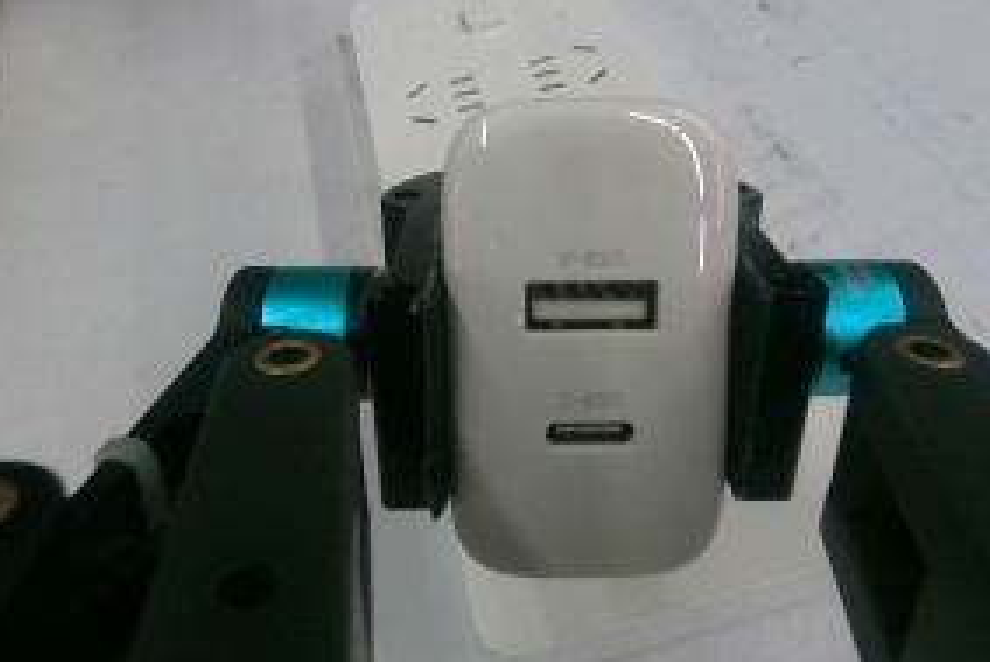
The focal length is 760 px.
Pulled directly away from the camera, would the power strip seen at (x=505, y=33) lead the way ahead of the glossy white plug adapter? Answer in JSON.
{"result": "yes"}

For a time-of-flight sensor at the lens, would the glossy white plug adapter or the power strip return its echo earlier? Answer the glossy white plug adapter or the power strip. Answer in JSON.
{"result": "the glossy white plug adapter"}

